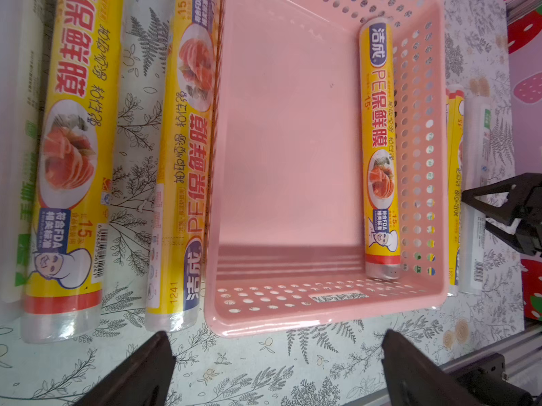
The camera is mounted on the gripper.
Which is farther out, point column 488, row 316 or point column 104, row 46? point column 488, row 316
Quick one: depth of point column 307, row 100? 27.5 cm
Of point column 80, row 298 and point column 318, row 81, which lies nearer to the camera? point column 80, row 298
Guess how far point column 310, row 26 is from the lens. 28.4 cm
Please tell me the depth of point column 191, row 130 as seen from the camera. 18.2 cm
